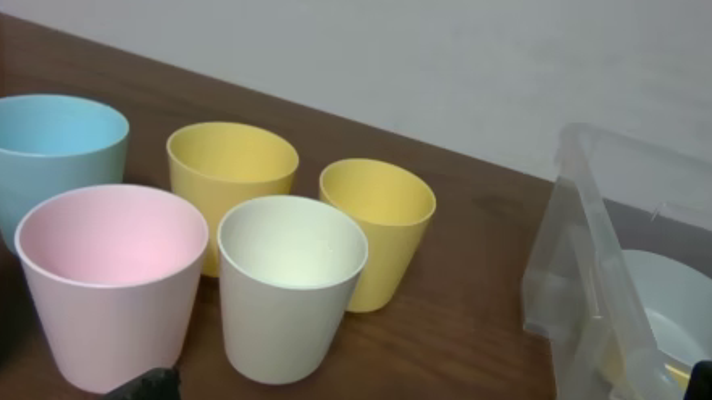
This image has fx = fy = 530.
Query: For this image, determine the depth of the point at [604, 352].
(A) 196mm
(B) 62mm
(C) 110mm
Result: A
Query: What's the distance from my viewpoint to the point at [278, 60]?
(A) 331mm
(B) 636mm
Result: B
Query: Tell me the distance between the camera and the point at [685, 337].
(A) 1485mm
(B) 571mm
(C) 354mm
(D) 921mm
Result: C
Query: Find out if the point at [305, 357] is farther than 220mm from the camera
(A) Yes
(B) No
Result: A
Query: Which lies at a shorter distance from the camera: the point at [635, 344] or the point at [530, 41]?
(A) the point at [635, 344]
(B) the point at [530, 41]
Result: A
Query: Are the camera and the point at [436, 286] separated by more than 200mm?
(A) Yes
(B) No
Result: A
